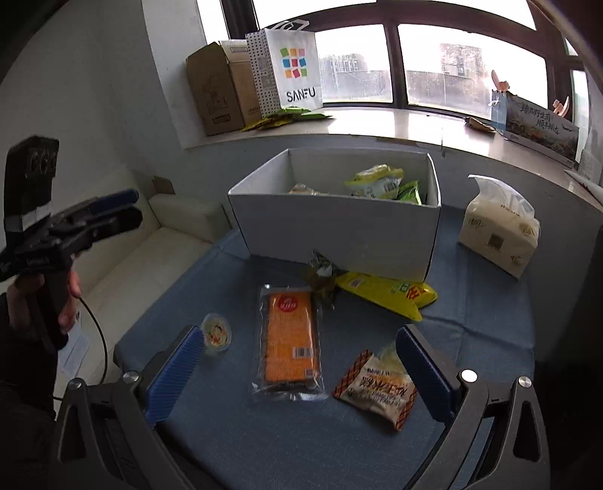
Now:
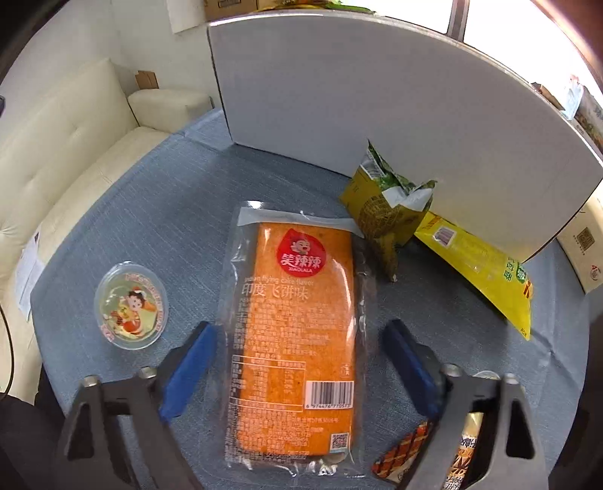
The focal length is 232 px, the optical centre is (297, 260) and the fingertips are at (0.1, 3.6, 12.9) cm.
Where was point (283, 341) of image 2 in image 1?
[283, 334]
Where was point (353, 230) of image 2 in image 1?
[312, 290]
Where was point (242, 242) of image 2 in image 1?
[263, 302]
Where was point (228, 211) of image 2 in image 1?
[255, 290]
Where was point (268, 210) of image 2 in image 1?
[273, 287]
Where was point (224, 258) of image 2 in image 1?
[256, 310]
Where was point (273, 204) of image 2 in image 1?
[275, 285]
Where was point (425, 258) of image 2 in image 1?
[350, 295]
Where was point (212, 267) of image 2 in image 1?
[251, 314]
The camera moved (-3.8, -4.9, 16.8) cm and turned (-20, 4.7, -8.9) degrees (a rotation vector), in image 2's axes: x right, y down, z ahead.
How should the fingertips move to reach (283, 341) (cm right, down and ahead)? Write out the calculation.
In image 1: (283, 334)
Lens distortion: small
With the camera's turn undone = (283, 334) rotated by (20, -4.7, 8.9) degrees = (260, 247)
Shift in y = 247 - 341 = -94 px
Pixels from centre = 247 - 260 = -13 px
Depth = (focal length × move down - pixels from centre × move ahead) / shift = (232 × (-4.9) - (-13) × 16.8) / (-94) = (-1136.8 - (-218.4)) / (-94) = -918.4 / (-94) = 9.8 cm
Right of the camera ≈ -0.6 cm
Down from the camera ≈ 3.6 cm
From the fingertips = (right, down, depth) - fingertips = (-0.6, 3.6, 9.8) - (0.1, 3.6, 12.9) = (-0.7, 0.0, -3.1) cm
Between the fingers? maybe
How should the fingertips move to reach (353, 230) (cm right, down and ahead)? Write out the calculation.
In image 1: (312, 290)
Lens distortion: small
With the camera's turn undone = (312, 290) rotated by (20, -4.7, 8.9) degrees = (294, 209)
Shift in x = 294 - 353 = -59 px
Pixels from centre = 294 - 297 = -3 px
Depth = (focal length × move right - pixels from centre × move ahead) / shift = (232 × (-3.8) - (-3) × 16.8) / (-59) = (-881.6 - (-50.4)) / (-59) = -831.2 / (-59) = 14.1 cm
Right of the camera = (x - centre x) × depth / focal length = (353 - 297) × 14.1 / 232 = 3.4 cm
Down from the camera = (y - centre y) × depth / focal length = (230 - 260) × 14.1 / 232 = -1.8 cm
From the fingertips = (right, down, depth) - fingertips = (3.4, -1.8, 14.1) - (0.1, 3.6, 12.9) = (3.3, -5.4, 1.2) cm
Between the fingers? no
